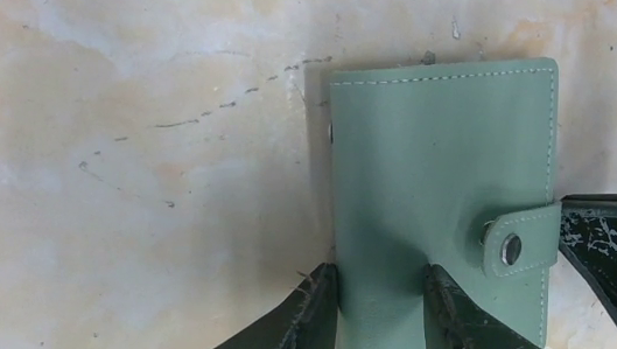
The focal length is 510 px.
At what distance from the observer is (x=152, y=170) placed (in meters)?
0.130

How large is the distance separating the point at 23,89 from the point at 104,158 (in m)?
0.021

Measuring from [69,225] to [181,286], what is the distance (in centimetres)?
3.1

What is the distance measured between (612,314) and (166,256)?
139 mm

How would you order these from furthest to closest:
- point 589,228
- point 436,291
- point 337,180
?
point 589,228 > point 337,180 > point 436,291

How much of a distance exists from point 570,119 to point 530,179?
4.3cm

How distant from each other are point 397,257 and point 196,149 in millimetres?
61

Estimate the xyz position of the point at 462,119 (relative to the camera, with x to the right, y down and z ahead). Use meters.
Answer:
(0.044, -0.016, 0.140)

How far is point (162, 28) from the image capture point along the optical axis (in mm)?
126

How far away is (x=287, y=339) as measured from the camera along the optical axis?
0.287ft

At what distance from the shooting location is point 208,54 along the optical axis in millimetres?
130

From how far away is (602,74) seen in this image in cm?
17.9

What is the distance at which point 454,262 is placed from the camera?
0.148 meters

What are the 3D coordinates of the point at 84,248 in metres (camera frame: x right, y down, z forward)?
(-0.053, 0.018, 0.128)

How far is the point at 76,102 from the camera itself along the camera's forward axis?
0.122 metres

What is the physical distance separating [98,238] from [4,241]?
0.019 metres

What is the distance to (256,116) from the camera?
13.7cm

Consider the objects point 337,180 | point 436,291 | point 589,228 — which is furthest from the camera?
point 589,228

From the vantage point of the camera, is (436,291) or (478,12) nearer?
(436,291)

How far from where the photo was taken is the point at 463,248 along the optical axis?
0.485 feet

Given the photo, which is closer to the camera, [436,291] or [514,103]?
[436,291]

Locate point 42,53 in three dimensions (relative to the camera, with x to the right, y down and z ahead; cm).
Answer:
(-5.7, -2.6, 11.9)

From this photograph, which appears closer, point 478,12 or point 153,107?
point 153,107
